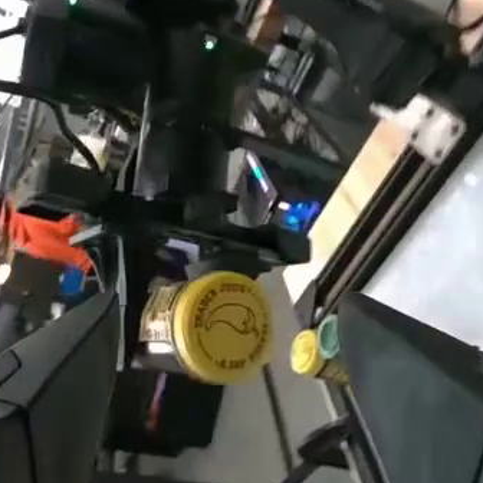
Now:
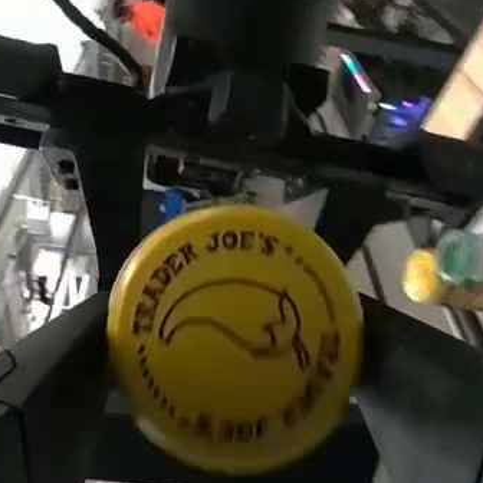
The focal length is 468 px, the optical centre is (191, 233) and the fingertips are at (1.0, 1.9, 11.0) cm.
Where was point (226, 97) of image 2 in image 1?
[195, 208]
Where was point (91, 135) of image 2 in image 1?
[119, 224]
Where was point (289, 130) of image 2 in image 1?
[223, 224]
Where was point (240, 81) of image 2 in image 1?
[201, 200]
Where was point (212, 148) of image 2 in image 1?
[186, 228]
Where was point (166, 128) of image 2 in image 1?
[157, 221]
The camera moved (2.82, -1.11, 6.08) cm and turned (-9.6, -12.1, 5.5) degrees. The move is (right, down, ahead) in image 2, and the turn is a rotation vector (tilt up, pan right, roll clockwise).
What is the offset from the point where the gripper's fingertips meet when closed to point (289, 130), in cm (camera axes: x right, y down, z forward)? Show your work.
Same point in image 1: (223, 224)
Lens distortion: small
Corrected for the turn = (223, 224) rotated by (9.6, 12.1, -5.5) degrees = (322, 134)
Shift in x = 322 − 289 = 33 px
Pixels from centre = 322 − 191 = 131 px
Depth = (focal length × move right − pixels from centre × move ahead) / shift = (468 × 2.82 − 131 × 6.08) / 33 = (1319.76 − 796.48) / 33 = 523.28 / 33 = 15.9 cm
Right of the camera = (x − centre x) × depth / focal length = (289 − 191) × 15.9 / 468 = 3.3 cm
Down from the camera = (y − centre y) × depth / focal length = (130 − 233) × 15.9 / 468 = -3.5 cm
From the fingertips = (right, down, depth) − fingertips = (3.3, -3.5, 15.9) − (1.0, 1.9, 11.0) = (2.3, -5.4, 4.9) cm
Between the fingers? no
